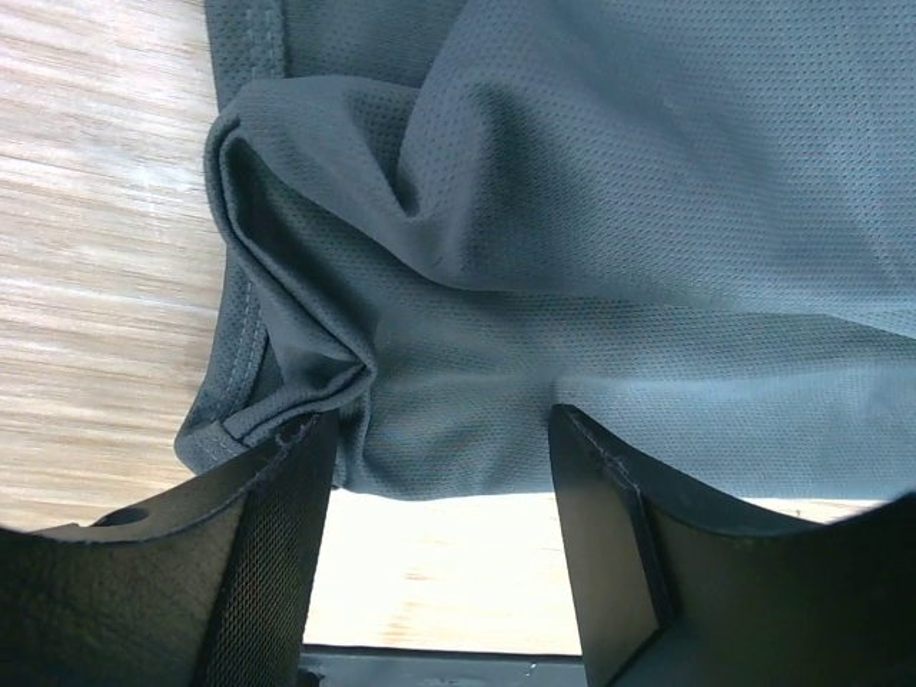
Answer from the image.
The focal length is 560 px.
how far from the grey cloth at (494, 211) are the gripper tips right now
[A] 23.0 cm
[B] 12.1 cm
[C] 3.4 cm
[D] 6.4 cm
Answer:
D
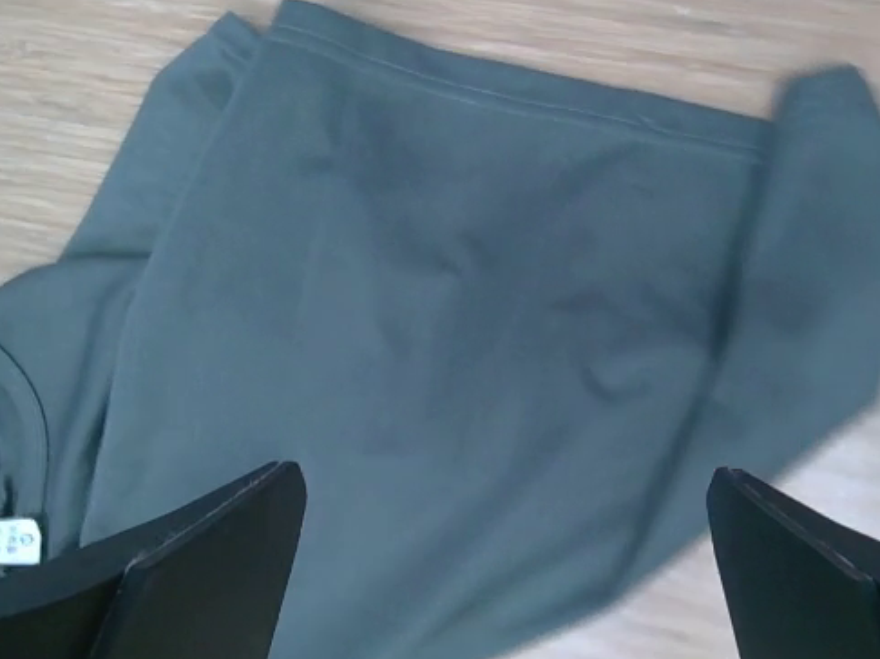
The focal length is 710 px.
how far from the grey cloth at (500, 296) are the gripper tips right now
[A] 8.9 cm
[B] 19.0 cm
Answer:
B
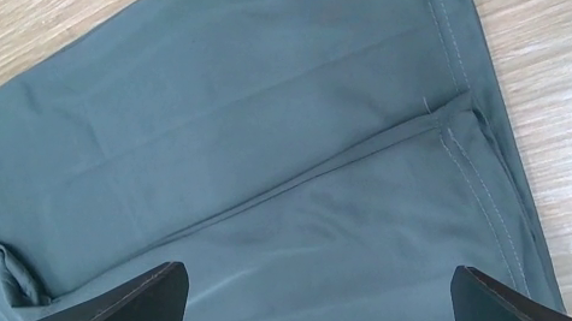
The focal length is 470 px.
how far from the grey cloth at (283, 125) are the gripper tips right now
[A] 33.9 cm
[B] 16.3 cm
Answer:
B
